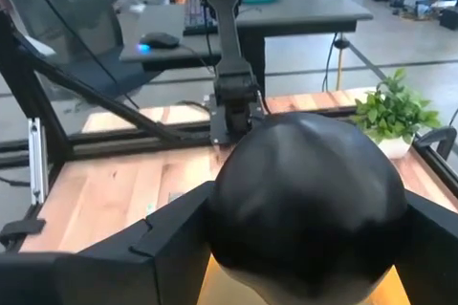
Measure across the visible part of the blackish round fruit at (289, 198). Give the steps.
Physical size: about 5.2 cm
Edges: (230, 155), (387, 270)
Apparent size = sqrt((387 - 230)^2 + (270 - 155)^2) = 195 px
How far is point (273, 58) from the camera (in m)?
3.033
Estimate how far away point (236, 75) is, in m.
0.600
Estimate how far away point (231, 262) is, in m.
0.081
